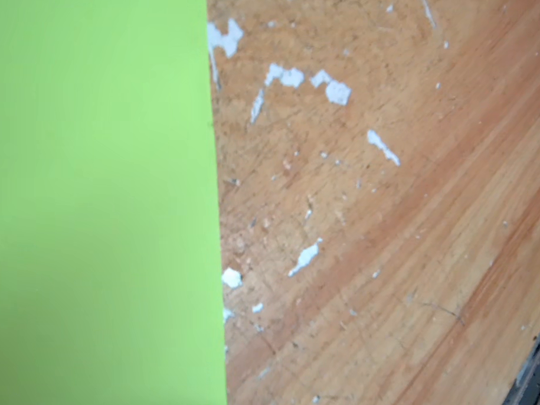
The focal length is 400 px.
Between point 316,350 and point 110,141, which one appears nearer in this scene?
point 110,141

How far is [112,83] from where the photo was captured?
7.3cm

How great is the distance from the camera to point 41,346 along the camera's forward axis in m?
0.06

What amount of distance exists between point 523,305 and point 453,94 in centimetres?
11.9

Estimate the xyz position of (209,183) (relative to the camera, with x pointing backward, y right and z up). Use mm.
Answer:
(-88, -14, 4)

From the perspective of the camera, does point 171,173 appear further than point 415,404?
No

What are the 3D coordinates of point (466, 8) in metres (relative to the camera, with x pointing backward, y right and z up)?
(-0.166, 0.073, 0.068)

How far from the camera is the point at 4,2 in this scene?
0.202 ft

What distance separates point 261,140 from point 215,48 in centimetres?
2.2

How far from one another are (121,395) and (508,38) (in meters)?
0.20

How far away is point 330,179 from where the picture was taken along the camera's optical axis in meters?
0.12

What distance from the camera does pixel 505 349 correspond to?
201mm

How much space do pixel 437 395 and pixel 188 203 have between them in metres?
0.13

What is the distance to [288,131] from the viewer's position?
105 mm

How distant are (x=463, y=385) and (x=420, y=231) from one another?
7.4 centimetres

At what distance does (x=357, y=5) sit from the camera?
123mm

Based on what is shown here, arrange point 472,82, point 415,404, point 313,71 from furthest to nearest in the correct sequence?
point 472,82 > point 415,404 > point 313,71

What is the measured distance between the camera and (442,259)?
15.9cm

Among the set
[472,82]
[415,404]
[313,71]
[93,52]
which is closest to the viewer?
[93,52]

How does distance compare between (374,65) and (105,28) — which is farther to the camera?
(374,65)

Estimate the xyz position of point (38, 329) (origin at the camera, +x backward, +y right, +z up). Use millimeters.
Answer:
(-63, -40, -21)

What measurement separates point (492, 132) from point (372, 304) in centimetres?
10.0

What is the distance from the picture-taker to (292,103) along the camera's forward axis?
10.6 centimetres
